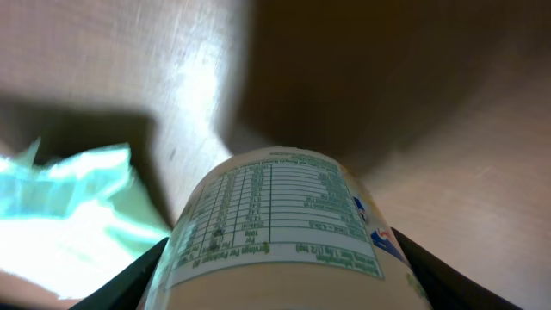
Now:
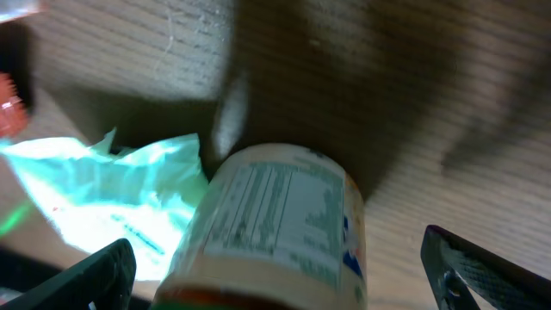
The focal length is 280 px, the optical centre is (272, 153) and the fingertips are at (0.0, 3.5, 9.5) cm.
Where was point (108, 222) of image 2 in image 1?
[33, 235]
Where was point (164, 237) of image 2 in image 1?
[100, 249]
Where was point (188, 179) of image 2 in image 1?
[121, 187]
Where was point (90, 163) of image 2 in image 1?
[10, 180]
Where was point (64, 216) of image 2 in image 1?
out of view
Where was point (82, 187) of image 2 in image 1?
[2, 202]
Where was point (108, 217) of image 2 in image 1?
[33, 230]
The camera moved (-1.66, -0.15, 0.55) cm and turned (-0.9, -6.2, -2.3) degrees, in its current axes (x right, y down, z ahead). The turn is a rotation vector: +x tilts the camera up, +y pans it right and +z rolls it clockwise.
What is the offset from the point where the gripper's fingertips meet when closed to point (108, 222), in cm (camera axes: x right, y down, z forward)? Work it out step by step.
Same point in image 1: (33, 235)
Lens distortion: small
Corrected for the turn = (33, 235) rotated by (0.9, 6.2, 2.3) degrees = (79, 216)
Shift in x = 79 − 108 = -29 px
Pixels from centre = 79 − 272 = -193 px
Depth = (focal length × move right − pixels from centre × move ahead) ÷ shift = (280 × (-1.66) − (-193) × 0.55) ÷ (-29) = (-464.8 − (-106.15)) ÷ (-29) = -358.65 ÷ (-29) = 12.4 cm
Right of the camera = (x − centre x) × depth ÷ focal length = (108 − 272) × 12.4 ÷ 280 = -7.3 cm
Down from the camera = (y − centre y) × depth ÷ focal length = (222 − 153) × 12.4 ÷ 280 = 3.1 cm
From the fingertips = (right, down, depth) − fingertips = (-7.3, 3.1, 12.4) − (0.0, 3.5, 9.5) = (-7.3, -0.4, 2.9) cm
Between the fingers? no
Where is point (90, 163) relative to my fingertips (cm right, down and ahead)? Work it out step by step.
Same point in image 1: (10, 180)
Lens distortion: small
Corrected for the turn = (10, 180) rotated by (0.9, 6.2, 2.3) degrees = (61, 164)
Shift in x = 61 − 90 = -29 px
Pixels from centre = 61 − 272 = -211 px
Depth = (focal length × move right − pixels from centre × move ahead) ÷ shift = (280 × (-1.66) − (-211) × 0.55) ÷ (-29) = (-464.8 − (-116.05)) ÷ (-29) = -348.75 ÷ (-29) = 12.0 cm
Right of the camera = (x − centre x) × depth ÷ focal length = (90 − 272) × 12.0 ÷ 280 = -7.8 cm
Down from the camera = (y − centre y) × depth ÷ focal length = (163 − 153) × 12.0 ÷ 280 = 0.4 cm
From the fingertips = (right, down, depth) − fingertips = (-7.8, 0.4, 12.0) − (0.0, 3.5, 9.5) = (-7.8, -3.1, 2.5) cm
Between the fingers? no
